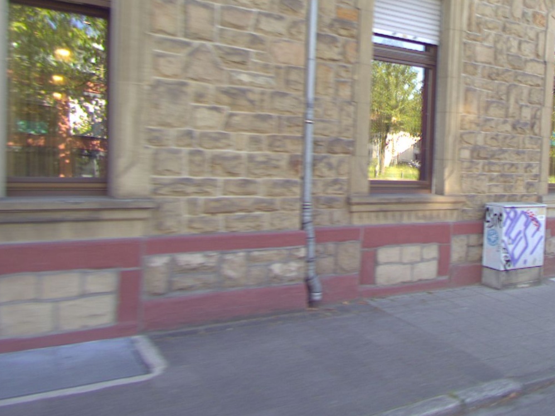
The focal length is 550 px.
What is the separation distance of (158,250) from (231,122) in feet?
4.08

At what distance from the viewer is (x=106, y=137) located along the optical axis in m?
4.93

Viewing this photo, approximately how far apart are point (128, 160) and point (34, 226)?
824 millimetres

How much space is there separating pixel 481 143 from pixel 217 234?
139 inches

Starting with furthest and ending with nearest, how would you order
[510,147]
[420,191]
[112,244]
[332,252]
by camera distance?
[510,147], [420,191], [332,252], [112,244]

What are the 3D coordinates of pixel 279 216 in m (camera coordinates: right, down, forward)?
(0.03, 0.08, 5.38)

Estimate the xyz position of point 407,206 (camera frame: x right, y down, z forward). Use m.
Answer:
(1.47, -0.01, 6.15)

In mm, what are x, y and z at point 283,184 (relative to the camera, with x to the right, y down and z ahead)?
(70, -215, 5344)

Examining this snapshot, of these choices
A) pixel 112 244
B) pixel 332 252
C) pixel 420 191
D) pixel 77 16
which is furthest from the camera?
pixel 420 191

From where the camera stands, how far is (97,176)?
4.95m

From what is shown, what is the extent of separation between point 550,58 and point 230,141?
4.74 meters

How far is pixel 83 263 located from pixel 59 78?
1582 mm

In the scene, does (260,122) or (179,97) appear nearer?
(179,97)

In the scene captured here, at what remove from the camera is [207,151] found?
5073 millimetres

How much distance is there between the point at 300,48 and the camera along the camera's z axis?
17.4ft

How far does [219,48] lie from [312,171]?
4.91 ft

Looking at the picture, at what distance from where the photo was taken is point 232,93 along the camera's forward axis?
5.06 metres

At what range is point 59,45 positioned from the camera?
16.7 ft

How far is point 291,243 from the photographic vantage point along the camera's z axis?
17.8ft

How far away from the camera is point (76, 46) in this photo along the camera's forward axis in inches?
203

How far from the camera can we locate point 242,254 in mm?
5234

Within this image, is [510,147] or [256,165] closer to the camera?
[256,165]

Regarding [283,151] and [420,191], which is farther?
[420,191]
